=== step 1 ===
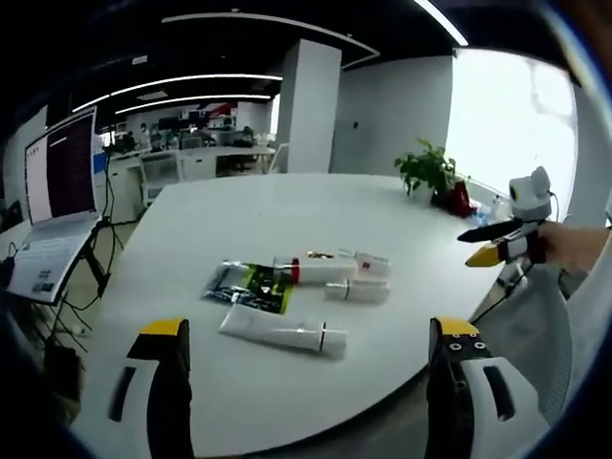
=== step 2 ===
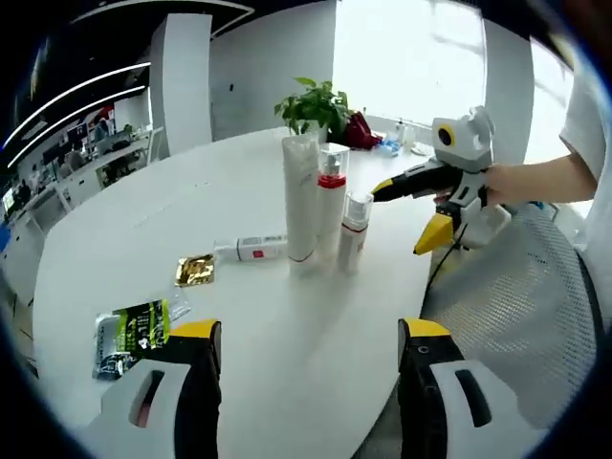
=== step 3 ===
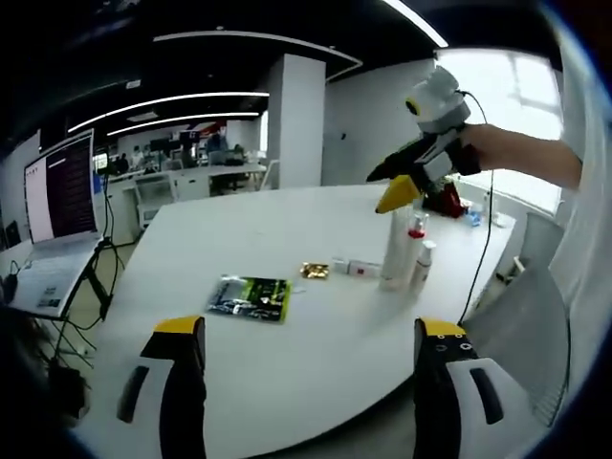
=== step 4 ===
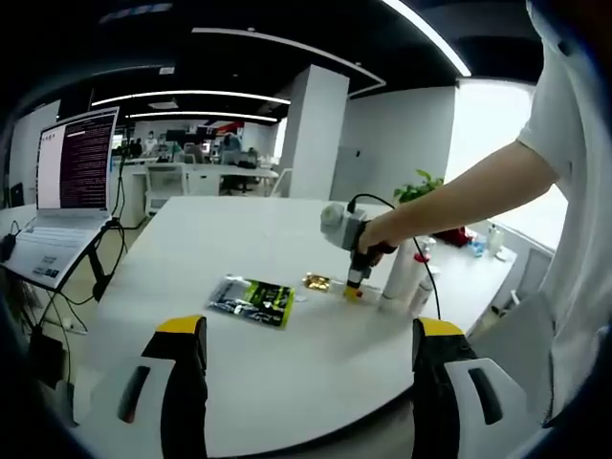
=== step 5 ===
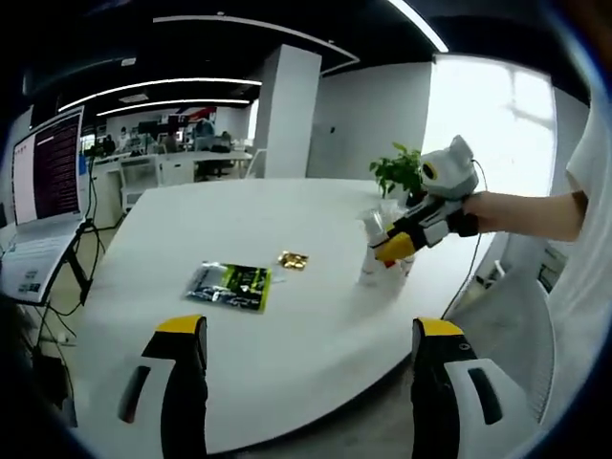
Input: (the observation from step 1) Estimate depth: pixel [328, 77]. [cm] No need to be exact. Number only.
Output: 244
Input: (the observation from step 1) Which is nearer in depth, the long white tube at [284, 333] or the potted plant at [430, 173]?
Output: long white tube
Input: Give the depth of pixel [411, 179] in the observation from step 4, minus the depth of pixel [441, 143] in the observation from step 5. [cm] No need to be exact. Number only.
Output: 62
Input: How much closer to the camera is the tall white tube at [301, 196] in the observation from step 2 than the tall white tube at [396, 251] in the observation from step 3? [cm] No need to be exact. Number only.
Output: 16
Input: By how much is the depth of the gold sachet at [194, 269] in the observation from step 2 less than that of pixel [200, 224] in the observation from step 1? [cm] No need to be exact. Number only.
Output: 28
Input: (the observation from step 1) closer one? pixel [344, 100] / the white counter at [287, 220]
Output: white counter at [287, 220]
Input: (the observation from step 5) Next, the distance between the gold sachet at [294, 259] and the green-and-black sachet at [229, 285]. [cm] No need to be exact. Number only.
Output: 17
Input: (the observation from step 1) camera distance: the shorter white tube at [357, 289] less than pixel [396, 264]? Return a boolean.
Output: true
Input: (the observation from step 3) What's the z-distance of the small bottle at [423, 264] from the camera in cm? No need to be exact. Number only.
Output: 34
